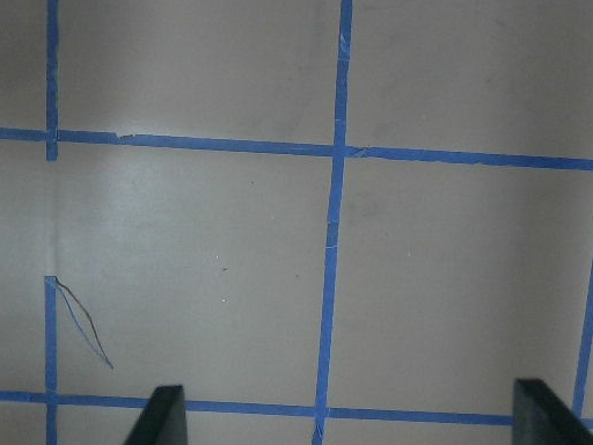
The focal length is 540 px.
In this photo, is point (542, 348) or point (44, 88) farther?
point (542, 348)

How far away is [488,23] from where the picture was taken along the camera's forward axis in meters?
0.44

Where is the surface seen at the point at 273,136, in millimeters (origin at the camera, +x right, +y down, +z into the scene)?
(-19, -74, 459)

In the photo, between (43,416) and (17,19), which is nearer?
(17,19)

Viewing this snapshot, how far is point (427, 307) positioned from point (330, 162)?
0.16 meters

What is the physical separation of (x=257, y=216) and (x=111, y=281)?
0.14 metres

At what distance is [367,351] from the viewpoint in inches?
19.37

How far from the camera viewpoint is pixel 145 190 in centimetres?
46.7

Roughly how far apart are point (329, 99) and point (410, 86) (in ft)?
0.23

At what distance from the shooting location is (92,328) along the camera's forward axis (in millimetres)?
489

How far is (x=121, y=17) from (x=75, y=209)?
0.547 feet

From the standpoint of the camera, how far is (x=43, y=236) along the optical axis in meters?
0.47

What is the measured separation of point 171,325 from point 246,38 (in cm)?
25.8

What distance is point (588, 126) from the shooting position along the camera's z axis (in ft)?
1.50

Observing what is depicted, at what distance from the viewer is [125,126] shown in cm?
45.8

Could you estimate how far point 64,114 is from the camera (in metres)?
0.46

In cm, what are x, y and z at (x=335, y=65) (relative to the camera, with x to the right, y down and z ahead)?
(3.3, -13.2, 44.8)

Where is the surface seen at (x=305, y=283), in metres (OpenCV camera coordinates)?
(0.008, 0.054, 0.481)

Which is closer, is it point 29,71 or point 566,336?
point 29,71

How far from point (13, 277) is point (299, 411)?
0.28m

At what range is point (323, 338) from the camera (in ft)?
1.61
